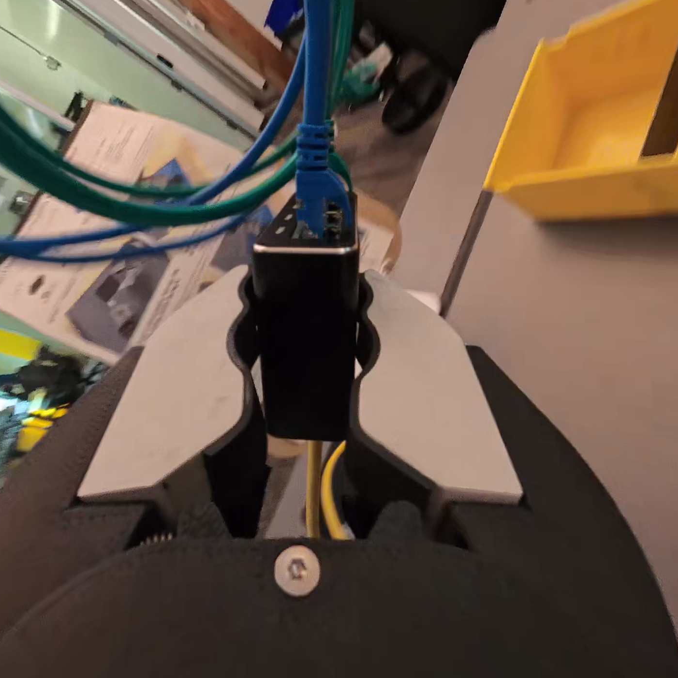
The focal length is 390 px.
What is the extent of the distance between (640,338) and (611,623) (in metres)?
0.440

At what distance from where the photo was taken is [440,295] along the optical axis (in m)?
0.601

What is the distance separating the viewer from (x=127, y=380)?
0.267ft

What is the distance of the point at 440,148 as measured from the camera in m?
0.713

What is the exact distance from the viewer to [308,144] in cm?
9.2

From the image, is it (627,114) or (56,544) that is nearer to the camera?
(56,544)

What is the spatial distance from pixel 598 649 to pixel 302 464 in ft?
2.177

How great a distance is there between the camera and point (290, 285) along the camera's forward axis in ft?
0.325

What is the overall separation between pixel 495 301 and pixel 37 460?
0.539m

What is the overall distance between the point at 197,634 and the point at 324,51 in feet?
0.341

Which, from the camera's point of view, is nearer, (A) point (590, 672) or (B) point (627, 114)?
(A) point (590, 672)

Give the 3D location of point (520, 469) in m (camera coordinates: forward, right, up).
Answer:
(0.071, 0.030, -0.021)

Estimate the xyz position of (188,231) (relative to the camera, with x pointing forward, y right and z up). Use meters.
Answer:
(0.426, -0.176, 0.128)

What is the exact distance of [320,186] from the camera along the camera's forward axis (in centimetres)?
9.6

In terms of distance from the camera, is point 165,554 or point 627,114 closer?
point 165,554

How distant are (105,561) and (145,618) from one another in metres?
0.012

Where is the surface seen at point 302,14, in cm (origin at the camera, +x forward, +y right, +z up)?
(185.1, -19.7, 171.8)

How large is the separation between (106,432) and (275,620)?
4.5cm

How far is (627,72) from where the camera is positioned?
1.558 ft

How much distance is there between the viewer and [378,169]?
2112mm

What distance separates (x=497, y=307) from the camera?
0.527 meters
